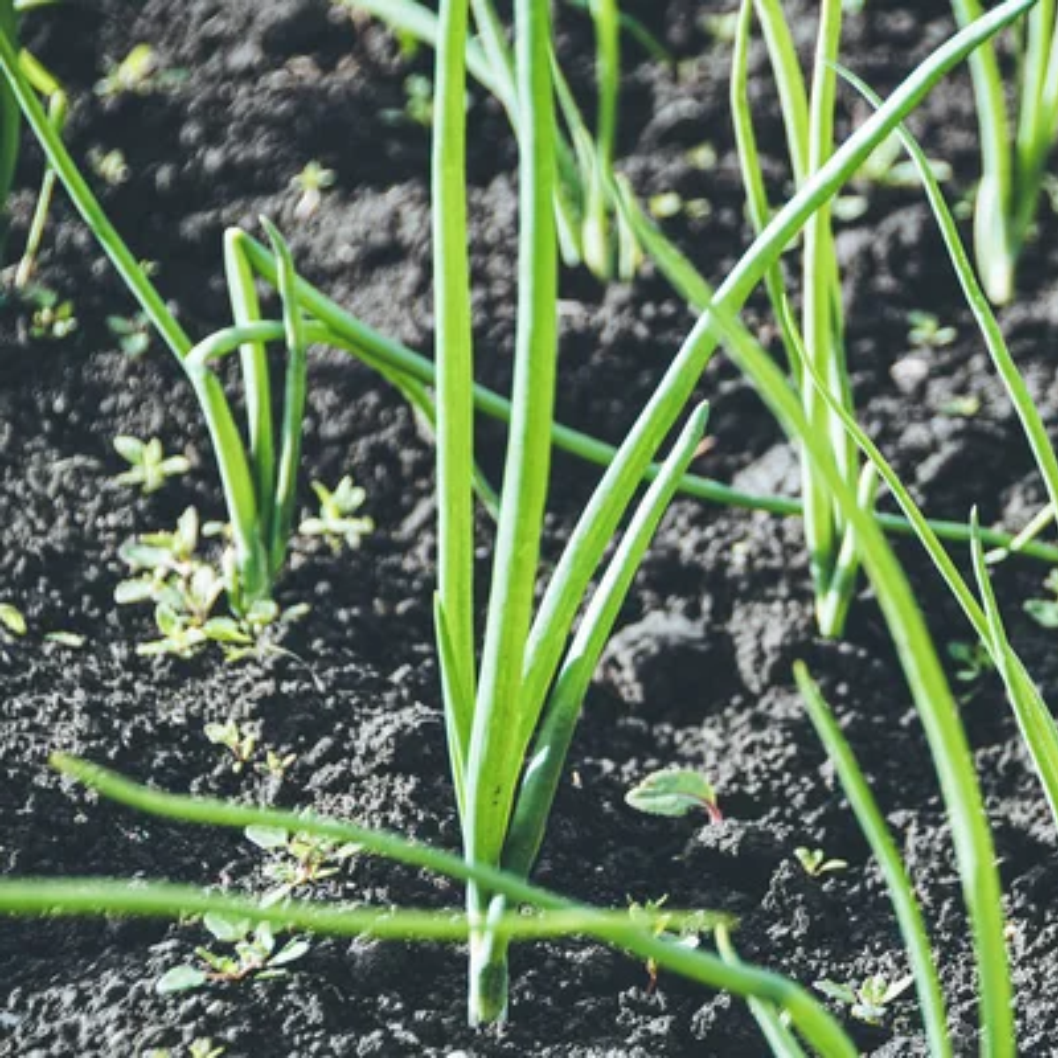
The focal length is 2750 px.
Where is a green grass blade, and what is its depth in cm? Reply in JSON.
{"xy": [562, 435], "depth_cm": 81.9}
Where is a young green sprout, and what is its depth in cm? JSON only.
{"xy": [236, 961], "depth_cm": 72.9}
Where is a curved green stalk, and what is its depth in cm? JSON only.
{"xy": [588, 659], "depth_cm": 71.8}
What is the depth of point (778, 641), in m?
0.860
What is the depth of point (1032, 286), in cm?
99.8
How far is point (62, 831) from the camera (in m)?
0.766
